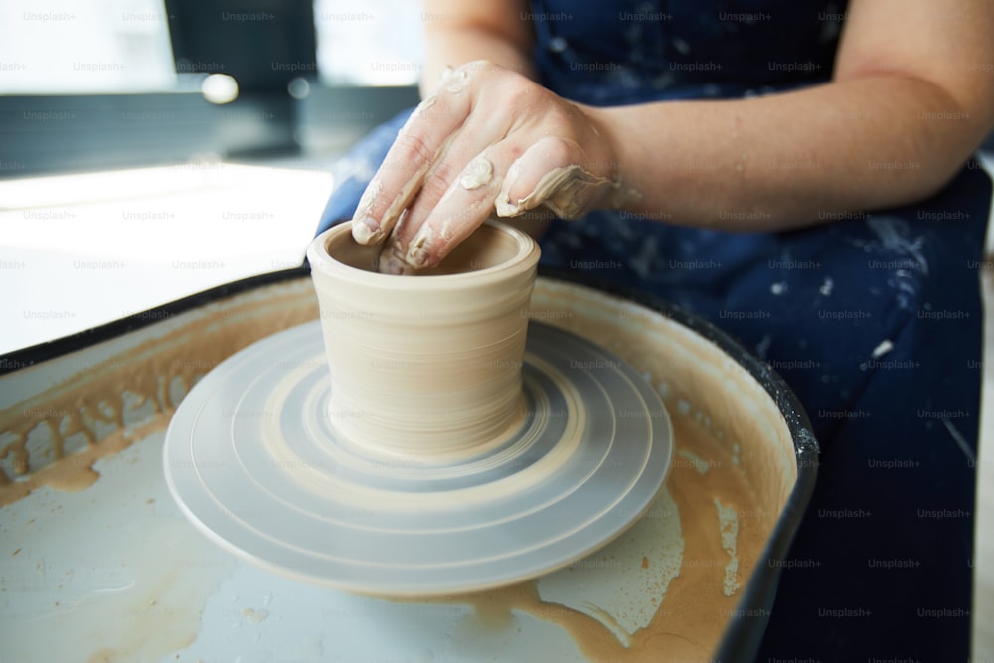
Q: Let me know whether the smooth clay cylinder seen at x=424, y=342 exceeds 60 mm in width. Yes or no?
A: yes
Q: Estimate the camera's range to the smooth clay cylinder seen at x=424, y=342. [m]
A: about 0.436 m
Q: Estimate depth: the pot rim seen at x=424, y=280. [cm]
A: about 42.1 cm
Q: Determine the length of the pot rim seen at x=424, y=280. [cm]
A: about 11.9 cm
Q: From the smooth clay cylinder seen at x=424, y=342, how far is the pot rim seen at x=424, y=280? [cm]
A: about 3.5 cm
